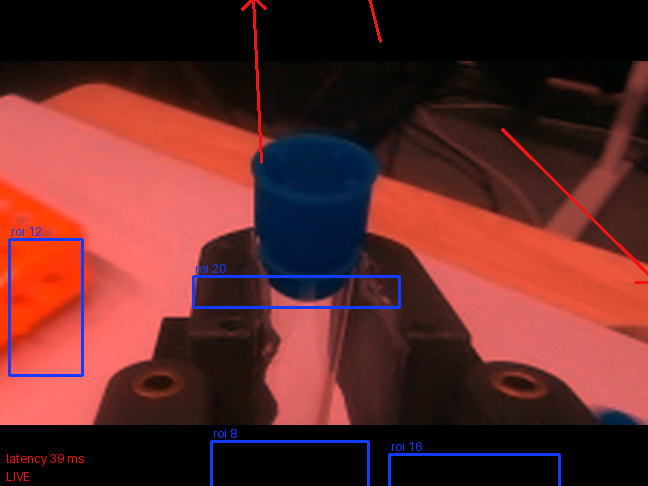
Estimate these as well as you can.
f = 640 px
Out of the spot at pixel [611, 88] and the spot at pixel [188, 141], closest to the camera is the spot at pixel [188, 141].
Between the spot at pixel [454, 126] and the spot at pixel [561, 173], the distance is 34.3 centimeters.
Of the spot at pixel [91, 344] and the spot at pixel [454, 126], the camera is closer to the spot at pixel [91, 344].
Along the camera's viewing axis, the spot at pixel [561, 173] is 173.1 centimeters out.
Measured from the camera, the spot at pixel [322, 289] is 7.9 centimeters away.
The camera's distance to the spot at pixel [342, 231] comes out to 7.4 centimeters.
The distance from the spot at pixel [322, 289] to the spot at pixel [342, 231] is 0.9 centimeters.
